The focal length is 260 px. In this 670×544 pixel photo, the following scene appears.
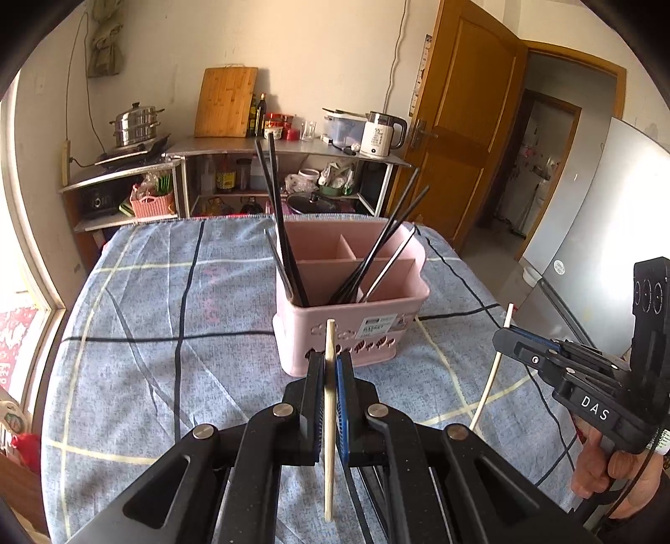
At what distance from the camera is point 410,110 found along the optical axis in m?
1.359

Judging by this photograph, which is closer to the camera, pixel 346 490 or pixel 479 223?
pixel 346 490

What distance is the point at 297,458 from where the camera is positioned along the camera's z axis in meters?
0.067

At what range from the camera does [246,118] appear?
3.687 ft

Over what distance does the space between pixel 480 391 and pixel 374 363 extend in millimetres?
160

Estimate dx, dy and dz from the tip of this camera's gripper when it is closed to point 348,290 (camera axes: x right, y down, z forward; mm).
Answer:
(16, -37, 126)

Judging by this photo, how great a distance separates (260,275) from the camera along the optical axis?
0.382m

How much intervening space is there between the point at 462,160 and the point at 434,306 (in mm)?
1433

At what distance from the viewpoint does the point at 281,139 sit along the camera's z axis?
4.003 ft

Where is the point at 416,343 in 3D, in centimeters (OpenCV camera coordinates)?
(11.7, 7.0, 33.9)

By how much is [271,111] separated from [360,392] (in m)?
1.597

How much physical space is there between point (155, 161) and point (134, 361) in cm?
105.4

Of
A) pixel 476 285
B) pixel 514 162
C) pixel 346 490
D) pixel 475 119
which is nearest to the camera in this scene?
pixel 346 490

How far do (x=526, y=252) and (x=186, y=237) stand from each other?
3.096 metres

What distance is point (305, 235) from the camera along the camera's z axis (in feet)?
0.862

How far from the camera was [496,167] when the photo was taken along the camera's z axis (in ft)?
4.619

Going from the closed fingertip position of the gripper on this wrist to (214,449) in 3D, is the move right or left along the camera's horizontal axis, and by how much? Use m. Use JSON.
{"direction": "left", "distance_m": 0.035}

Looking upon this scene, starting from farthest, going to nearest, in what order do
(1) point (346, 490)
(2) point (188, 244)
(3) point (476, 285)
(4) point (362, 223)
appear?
(3) point (476, 285), (2) point (188, 244), (4) point (362, 223), (1) point (346, 490)

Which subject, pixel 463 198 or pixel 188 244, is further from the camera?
pixel 463 198

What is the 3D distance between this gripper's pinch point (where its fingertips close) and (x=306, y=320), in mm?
92

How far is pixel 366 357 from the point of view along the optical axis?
0.301 meters

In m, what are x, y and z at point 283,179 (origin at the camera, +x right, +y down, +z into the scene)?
(-0.295, -0.685, 1.433)

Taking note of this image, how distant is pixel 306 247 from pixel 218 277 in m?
0.179

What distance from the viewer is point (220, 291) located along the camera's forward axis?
1.125ft

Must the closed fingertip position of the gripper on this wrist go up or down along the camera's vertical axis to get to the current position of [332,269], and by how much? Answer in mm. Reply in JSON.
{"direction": "up", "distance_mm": 57}

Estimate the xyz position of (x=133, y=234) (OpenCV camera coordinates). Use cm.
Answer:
(-41.3, -12.2, 40.7)

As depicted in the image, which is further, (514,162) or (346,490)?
(514,162)
